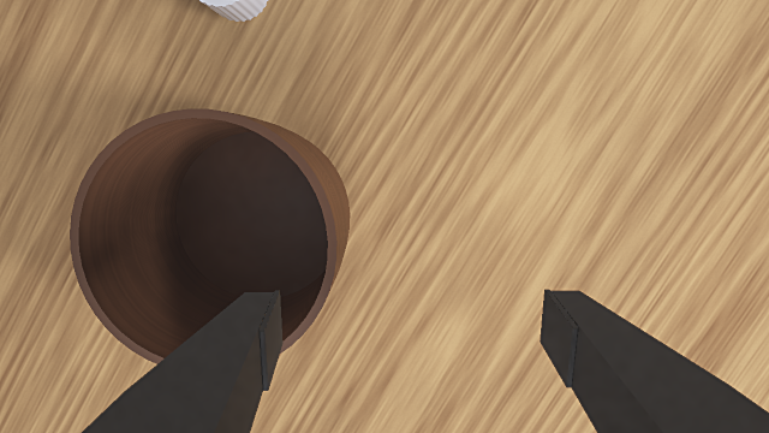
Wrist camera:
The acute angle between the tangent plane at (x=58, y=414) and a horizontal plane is 0 degrees.
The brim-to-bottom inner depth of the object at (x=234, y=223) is 67 mm.
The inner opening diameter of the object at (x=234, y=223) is 74 mm.
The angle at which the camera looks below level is 83 degrees.
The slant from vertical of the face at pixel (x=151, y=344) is 1 degree.
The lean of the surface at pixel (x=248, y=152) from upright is 90 degrees.
